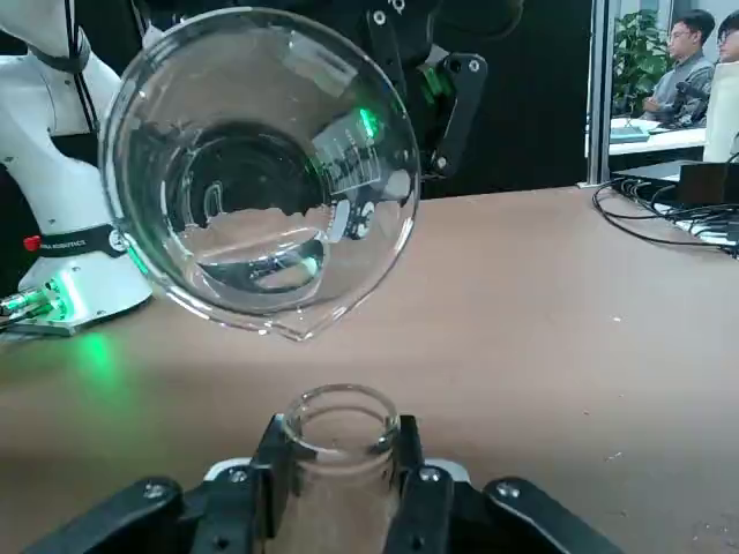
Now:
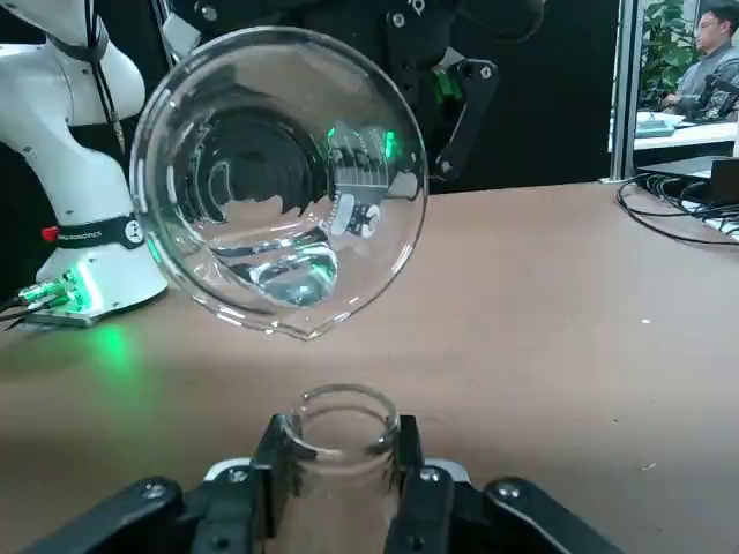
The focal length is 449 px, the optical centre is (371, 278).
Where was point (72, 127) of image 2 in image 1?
[54, 137]
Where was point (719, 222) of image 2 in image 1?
[689, 223]
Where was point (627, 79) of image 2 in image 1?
[601, 86]
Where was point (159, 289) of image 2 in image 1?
[144, 296]
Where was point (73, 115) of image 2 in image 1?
[55, 125]
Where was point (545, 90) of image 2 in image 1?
[523, 98]
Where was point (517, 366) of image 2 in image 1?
[494, 364]
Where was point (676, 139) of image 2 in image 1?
[651, 144]
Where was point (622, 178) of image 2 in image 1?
[599, 182]
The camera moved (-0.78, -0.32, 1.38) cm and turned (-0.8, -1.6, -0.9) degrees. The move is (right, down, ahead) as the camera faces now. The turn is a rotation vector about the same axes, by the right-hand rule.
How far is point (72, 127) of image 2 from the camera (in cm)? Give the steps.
Same point in image 1: (54, 137)
Lens distortion: small
Corrected for the turn = (54, 137) rotated by (0.8, 1.6, 0.9) degrees = (73, 128)
Shift in x = 73 − 72 = 1 px, too small to triangulate
Estimated depth ≈ 63.4 cm
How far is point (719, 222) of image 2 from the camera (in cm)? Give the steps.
Same point in image 1: (689, 223)
Lens distortion: small
Corrected for the turn = (689, 223) rotated by (0.8, 1.6, 0.9) degrees = (710, 221)
Shift in x = 710 − 719 = -9 px, too small to triangulate
Estimated depth ≈ 78.3 cm
